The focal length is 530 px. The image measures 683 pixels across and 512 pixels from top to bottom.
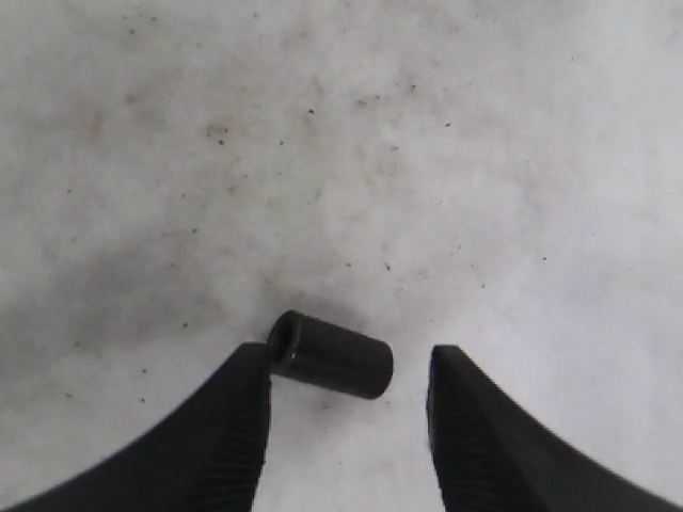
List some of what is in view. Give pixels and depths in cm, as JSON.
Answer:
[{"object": "white bench cover", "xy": [342, 127], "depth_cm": 16.2}, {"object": "sleeve", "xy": [332, 355], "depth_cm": 14.4}]

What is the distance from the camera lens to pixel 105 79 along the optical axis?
12.8 cm

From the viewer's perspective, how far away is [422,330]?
0.178 metres

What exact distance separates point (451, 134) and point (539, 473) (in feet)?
0.434

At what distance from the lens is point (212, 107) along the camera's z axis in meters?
0.142

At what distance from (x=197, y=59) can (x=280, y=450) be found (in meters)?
0.111

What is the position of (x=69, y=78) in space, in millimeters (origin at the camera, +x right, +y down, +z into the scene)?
(-64, -36, 124)

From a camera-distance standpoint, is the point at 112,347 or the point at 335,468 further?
the point at 335,468

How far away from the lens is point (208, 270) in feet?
0.464

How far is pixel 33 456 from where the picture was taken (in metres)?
0.122

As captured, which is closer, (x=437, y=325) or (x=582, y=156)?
(x=437, y=325)

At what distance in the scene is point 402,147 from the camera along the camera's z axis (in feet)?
0.569

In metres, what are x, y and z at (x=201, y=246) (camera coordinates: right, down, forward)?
(-0.038, 0.004, 0.141)

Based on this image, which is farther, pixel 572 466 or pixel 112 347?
pixel 112 347

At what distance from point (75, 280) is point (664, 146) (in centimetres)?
25.4

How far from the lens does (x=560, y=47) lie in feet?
0.698

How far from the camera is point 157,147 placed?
0.135 meters
